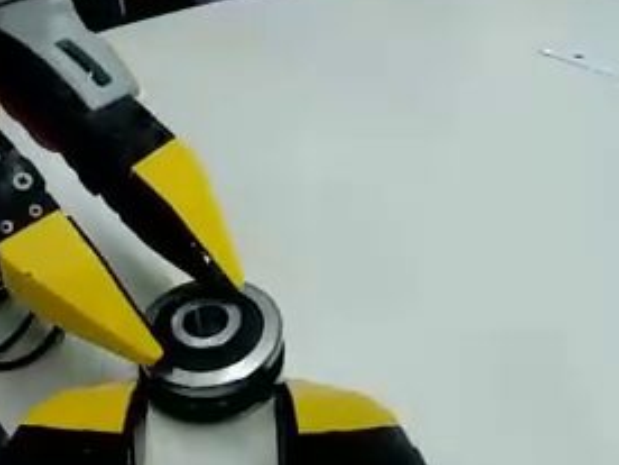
Prompt: Estimate depth: the surface at <86, 108>. No need to be exact. Don't use digits.
Response: Thirteen centimetres

Prompt: Range to the surface at <263, 365>? No need to be exact. Don't use digits.
Response: Twelve centimetres

Prompt: Give me the range from the camera to the surface at <236, 131>. No need to be exact. Don't use digits.
Response: Twenty-seven centimetres

